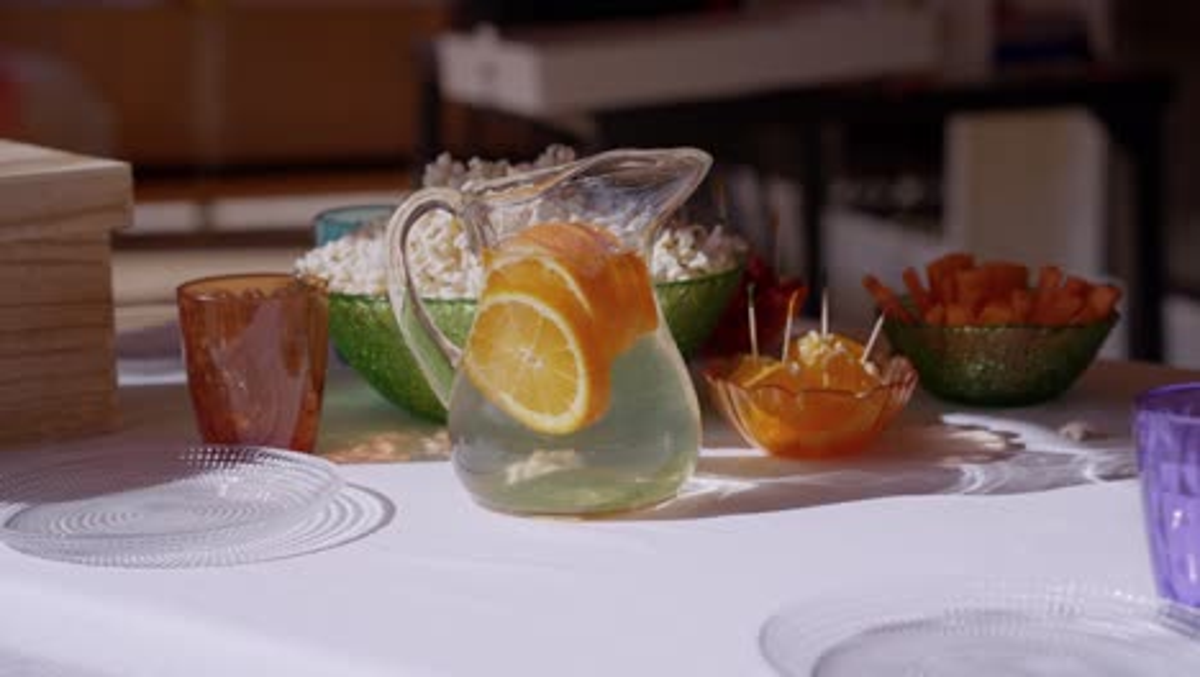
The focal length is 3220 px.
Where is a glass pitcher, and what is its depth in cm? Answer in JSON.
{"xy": [560, 337], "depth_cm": 180.1}
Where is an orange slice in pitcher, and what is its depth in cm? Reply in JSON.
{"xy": [539, 360], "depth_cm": 180.3}
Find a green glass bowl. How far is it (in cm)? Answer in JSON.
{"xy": [457, 316], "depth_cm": 197.8}
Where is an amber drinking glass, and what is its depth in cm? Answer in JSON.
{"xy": [255, 357], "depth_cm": 193.7}
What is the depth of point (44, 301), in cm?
201.1
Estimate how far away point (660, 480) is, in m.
1.830
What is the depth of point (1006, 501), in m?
1.857
